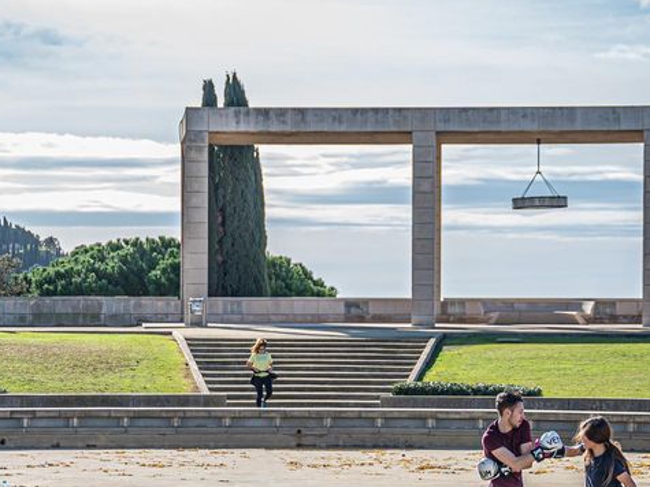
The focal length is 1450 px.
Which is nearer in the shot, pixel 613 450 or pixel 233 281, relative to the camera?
pixel 613 450

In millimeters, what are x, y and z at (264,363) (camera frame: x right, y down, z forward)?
(-1181, 2349, 28367)

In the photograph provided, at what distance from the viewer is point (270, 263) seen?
7333 centimetres

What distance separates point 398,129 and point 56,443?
73.1ft

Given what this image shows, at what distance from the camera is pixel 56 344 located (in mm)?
36506

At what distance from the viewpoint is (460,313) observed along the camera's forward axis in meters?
50.2

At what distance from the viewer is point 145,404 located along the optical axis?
28435mm

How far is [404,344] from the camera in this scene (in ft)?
122

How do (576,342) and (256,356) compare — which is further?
(576,342)

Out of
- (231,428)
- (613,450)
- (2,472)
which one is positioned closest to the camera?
(613,450)

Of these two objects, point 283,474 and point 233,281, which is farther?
point 233,281

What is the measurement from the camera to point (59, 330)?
42.9 meters

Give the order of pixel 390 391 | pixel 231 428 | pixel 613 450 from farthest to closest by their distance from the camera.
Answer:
pixel 390 391 > pixel 231 428 > pixel 613 450

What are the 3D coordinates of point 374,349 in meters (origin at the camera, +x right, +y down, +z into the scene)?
(1.22, 2.64, 36.19)

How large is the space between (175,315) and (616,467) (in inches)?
1461

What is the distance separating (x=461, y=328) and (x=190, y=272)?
27.8 ft

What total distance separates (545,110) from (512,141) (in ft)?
7.02

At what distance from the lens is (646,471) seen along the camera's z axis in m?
21.4

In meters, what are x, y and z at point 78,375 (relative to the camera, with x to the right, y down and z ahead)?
(-5.49, 2.94, 31.96)

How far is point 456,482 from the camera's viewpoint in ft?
63.5

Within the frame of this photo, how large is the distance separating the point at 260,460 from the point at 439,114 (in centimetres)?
2374

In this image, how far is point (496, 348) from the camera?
38.1 metres

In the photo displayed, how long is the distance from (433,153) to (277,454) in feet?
73.3
